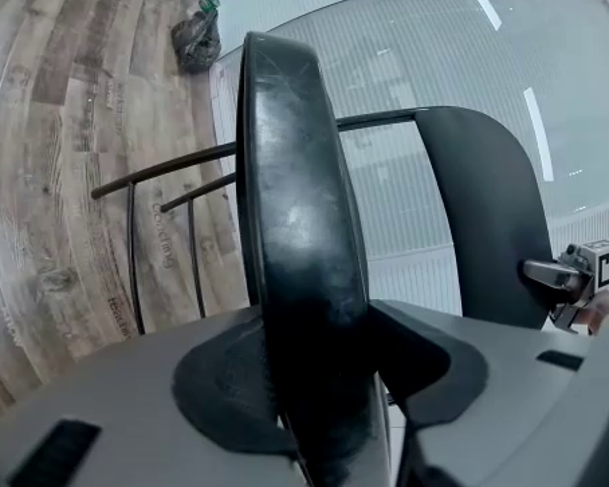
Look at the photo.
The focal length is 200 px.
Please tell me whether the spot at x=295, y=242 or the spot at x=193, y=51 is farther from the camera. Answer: The spot at x=193, y=51, I'd say.
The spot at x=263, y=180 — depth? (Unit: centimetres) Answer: About 8.1 cm.
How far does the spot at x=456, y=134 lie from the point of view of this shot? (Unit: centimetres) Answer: Roughly 23.4 cm.
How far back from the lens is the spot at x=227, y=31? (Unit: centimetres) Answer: Roughly 69.0 cm from the viewpoint.
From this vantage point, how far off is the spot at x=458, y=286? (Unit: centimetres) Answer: It's about 66.1 cm away.
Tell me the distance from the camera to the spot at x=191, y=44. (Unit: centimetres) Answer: Close to 56.9 cm.
